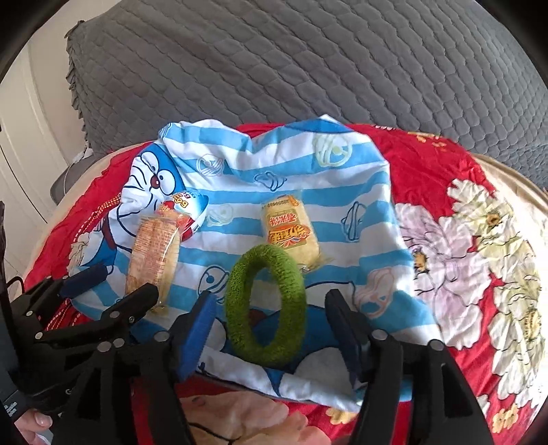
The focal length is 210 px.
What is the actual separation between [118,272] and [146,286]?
9.7 cm

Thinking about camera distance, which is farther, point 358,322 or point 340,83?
point 340,83

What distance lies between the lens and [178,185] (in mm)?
255

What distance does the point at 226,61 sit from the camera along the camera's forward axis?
1.072 feet

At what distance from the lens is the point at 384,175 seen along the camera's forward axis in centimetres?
17.1

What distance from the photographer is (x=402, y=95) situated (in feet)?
1.030

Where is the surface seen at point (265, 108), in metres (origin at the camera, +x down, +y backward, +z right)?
(-0.291, -0.402, -0.015)

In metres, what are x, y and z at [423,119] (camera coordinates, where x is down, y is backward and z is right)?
(-0.278, -0.335, 0.353)

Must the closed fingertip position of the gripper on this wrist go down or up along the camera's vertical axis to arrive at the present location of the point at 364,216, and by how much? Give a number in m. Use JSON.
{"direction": "up", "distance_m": 0.056}

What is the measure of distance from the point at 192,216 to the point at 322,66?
15.72 inches

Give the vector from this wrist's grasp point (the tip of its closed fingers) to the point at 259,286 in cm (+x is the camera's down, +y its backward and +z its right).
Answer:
(0.2, -4.1, -1.2)

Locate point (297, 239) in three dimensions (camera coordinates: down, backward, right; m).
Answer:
(0.000, -0.162, 0.019)

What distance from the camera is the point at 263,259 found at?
143mm

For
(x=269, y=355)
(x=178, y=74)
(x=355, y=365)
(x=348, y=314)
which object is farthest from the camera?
(x=178, y=74)

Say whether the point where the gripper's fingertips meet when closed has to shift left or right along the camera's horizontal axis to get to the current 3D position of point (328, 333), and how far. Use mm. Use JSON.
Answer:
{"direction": "right", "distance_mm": 39}

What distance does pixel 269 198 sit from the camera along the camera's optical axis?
0.233 meters

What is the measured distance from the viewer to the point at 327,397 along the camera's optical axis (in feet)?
0.267

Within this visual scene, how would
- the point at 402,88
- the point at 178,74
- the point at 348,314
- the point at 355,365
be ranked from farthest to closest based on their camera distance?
the point at 178,74, the point at 402,88, the point at 348,314, the point at 355,365

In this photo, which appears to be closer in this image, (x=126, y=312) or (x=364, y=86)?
(x=126, y=312)

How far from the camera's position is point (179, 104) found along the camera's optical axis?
405 millimetres

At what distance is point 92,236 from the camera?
0.174 meters

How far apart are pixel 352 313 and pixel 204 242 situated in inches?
6.41

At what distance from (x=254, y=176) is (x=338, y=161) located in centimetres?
9.4

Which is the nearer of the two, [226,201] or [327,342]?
[327,342]

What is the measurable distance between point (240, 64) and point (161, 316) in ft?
1.565

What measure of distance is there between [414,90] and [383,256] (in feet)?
1.482

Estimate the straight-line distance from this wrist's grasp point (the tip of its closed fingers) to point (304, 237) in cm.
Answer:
5.6
